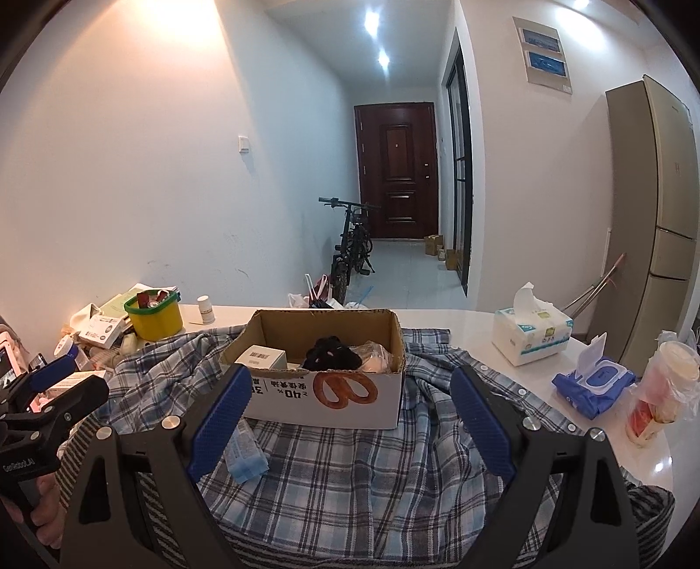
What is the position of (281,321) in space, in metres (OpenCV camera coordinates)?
(-0.100, 0.044, 0.394)

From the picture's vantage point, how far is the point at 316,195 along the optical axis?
228.4 centimetres

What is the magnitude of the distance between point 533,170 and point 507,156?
17.5 centimetres

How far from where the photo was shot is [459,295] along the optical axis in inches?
89.69

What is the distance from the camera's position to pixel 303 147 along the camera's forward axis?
1.929 metres

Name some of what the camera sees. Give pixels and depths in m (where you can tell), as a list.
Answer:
- bagged cup [661,394]
- crumpled plaid shirt [359,473]: 0.228 m
- open cardboard box [333,394]: 0.274 m
- tissue box [532,335]: 0.339 m
- blue wipes pack [593,385]
- blue tissue packet [245,455]: 0.225 m

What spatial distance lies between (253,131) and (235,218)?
1.788 feet

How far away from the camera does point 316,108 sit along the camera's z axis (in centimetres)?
208.1

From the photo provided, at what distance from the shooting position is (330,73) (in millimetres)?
2363

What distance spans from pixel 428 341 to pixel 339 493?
12.07 inches

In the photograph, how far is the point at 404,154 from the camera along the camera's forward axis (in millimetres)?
3575

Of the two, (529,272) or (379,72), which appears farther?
(379,72)

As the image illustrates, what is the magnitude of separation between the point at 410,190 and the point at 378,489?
13.345 feet

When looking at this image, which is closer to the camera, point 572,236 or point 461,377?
point 461,377

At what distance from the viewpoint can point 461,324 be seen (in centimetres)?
50.2

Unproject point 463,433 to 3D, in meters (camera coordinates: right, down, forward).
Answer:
(0.127, 0.156, 0.249)

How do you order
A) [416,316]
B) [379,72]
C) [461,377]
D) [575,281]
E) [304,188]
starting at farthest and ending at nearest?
[379,72] > [304,188] > [575,281] > [416,316] > [461,377]

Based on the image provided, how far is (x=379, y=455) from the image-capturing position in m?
0.256
